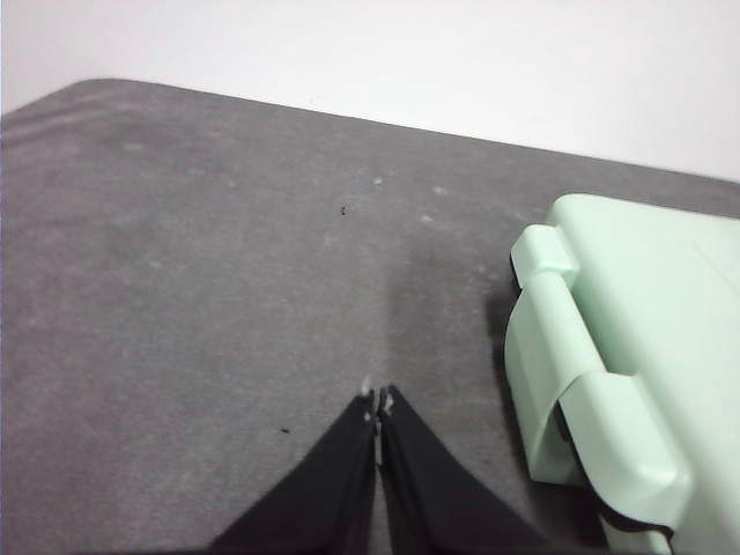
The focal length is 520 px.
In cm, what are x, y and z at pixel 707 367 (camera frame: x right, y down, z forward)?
(12.7, 3.4, 20.4)

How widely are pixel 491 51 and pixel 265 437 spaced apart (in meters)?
0.550

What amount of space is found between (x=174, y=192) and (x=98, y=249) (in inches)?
3.88

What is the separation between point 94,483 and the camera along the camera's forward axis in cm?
21.8

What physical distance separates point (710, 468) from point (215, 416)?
0.673 feet

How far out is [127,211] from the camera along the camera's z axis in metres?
0.400

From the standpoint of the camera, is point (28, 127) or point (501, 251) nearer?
point (501, 251)

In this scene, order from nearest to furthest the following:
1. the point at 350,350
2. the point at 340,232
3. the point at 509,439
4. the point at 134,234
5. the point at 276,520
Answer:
the point at 276,520
the point at 509,439
the point at 350,350
the point at 134,234
the point at 340,232

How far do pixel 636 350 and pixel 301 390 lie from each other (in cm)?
16.2

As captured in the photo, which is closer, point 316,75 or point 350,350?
point 350,350

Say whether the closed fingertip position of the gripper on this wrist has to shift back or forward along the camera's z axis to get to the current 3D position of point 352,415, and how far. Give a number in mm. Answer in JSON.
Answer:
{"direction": "back", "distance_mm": 20}

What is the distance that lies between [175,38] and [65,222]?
0.362 meters

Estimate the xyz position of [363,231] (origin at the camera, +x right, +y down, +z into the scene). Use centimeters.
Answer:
(-1.2, -3.8, 43.2)

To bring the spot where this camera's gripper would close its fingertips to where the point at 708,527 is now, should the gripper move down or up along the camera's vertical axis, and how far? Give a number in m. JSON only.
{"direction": "down", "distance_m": 0.047}

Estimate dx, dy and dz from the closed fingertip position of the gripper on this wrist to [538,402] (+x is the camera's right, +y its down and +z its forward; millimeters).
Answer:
(70, 26, 111)

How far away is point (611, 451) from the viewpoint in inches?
7.11

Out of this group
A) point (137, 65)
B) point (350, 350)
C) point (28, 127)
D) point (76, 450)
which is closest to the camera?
point (76, 450)

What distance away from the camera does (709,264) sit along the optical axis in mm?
280

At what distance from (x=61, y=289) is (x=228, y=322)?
3.97 inches

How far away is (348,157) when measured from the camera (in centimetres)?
56.2

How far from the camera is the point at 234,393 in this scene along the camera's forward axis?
27.0cm

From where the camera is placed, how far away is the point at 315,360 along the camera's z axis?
0.298m

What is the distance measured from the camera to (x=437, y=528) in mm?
69

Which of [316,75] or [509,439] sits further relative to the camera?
[316,75]

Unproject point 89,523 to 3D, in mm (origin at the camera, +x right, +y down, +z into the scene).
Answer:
(-112, 95, 205)

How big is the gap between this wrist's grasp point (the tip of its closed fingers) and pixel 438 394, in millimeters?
174

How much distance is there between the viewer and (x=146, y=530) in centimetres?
20.6
